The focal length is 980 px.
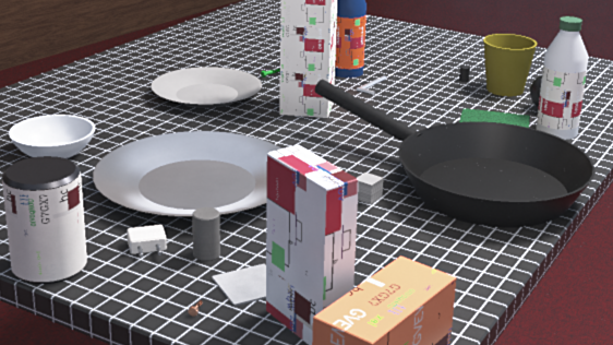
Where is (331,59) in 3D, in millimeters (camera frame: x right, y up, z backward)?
(35, 162, -1401)

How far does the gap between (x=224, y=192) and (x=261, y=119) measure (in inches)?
9.87

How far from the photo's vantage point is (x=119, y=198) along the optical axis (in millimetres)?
1135

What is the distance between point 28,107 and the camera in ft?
4.71

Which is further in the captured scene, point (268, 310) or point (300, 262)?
point (268, 310)

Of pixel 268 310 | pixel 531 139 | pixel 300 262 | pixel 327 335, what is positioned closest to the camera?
pixel 327 335

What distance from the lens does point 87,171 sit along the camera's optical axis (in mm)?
1240

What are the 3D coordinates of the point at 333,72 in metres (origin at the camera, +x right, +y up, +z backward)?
(0.039, 0.147, -1.443)

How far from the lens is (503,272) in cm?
103.3

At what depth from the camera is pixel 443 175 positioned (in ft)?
4.08

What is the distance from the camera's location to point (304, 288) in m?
0.89

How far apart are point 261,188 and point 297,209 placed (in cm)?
32.4

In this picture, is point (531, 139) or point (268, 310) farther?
point (531, 139)

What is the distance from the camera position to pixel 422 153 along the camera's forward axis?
1259 millimetres

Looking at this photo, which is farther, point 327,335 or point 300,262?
point 300,262

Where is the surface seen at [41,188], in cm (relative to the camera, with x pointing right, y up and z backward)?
(-25.2, -1.5, -95.2)

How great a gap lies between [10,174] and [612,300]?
1.86 m

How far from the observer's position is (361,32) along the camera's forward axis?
1562mm

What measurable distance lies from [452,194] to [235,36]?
779mm

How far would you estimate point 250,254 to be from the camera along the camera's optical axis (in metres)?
1.06

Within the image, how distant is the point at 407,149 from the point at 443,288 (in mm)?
390

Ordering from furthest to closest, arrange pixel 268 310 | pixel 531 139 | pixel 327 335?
1. pixel 531 139
2. pixel 268 310
3. pixel 327 335

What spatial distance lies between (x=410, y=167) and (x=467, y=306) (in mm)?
284
